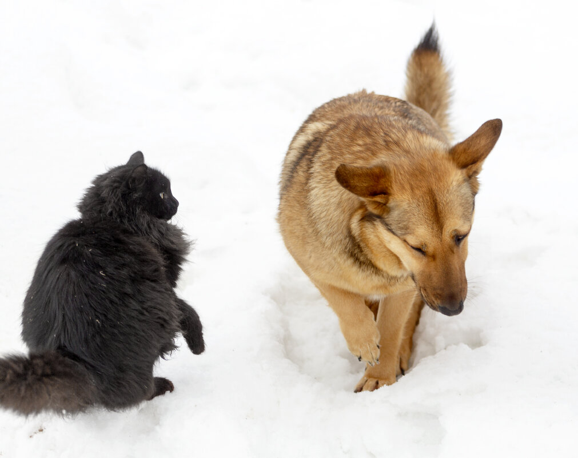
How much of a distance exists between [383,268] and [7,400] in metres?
2.18

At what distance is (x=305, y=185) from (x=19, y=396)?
2091 mm

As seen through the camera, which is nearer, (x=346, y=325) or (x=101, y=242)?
(x=101, y=242)

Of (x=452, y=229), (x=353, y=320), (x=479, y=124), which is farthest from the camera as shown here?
(x=479, y=124)

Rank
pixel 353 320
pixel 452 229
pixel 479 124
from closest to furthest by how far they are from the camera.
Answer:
pixel 452 229 < pixel 353 320 < pixel 479 124

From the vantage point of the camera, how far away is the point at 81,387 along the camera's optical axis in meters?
2.77

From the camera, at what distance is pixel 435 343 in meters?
3.94

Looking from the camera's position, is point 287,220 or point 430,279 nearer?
point 430,279

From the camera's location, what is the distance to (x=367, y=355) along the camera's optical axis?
12.1ft

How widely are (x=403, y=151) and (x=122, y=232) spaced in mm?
1842

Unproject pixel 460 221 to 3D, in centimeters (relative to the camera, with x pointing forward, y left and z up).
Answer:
(282, -93, 4)

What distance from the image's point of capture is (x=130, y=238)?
10.8 feet

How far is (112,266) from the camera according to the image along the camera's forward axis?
9.96 feet

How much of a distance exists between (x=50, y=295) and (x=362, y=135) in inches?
84.1

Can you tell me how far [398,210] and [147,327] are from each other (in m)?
1.59

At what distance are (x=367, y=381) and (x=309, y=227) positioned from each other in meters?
1.24

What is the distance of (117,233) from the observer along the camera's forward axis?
129 inches

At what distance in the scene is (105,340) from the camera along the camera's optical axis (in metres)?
2.89

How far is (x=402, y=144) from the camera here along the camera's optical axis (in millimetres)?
3213

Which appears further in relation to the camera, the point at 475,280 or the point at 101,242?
the point at 475,280

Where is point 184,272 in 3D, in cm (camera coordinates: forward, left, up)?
(467, 94, -39)

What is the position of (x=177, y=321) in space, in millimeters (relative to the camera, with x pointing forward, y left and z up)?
(3254, 695, -578)

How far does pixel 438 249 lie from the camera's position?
9.27 ft
